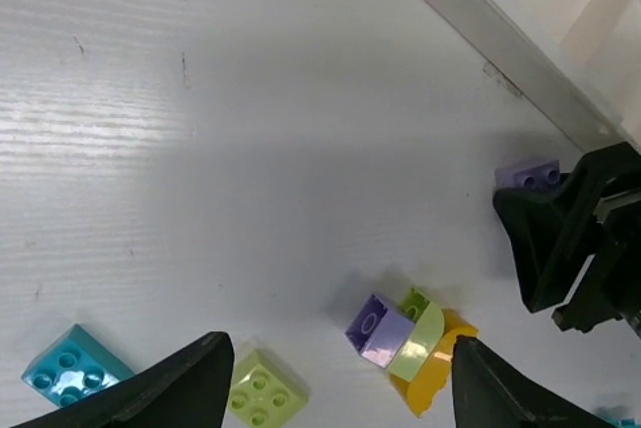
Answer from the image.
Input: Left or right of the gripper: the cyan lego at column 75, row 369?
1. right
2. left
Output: 2. left
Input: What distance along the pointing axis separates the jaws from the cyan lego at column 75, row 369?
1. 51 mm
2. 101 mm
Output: 1. 51 mm
